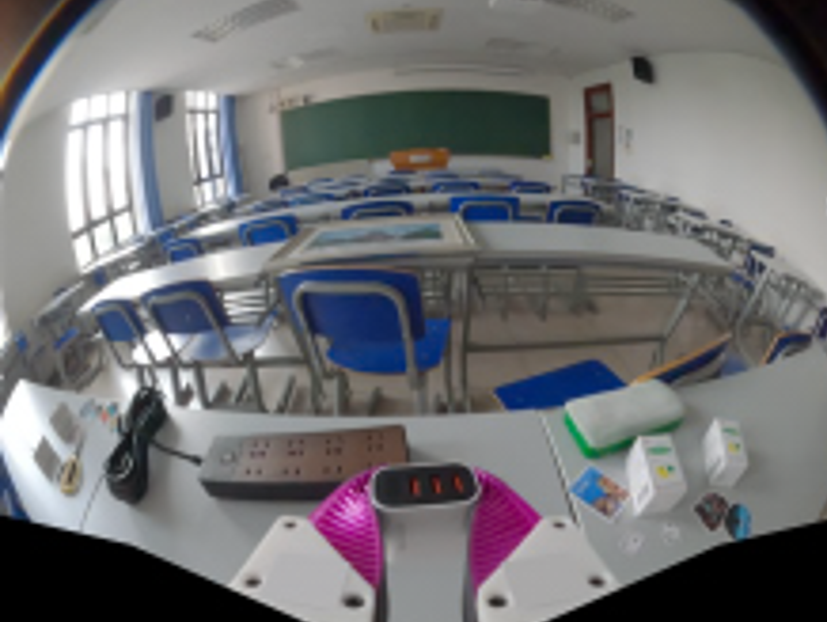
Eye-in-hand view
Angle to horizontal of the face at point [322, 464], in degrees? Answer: 3
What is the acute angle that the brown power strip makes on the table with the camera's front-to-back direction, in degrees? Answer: 85
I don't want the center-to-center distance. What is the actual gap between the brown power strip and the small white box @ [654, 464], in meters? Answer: 0.227
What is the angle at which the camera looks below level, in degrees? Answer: 28
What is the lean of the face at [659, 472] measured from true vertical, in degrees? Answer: 87
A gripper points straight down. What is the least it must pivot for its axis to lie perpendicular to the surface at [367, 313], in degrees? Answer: 81
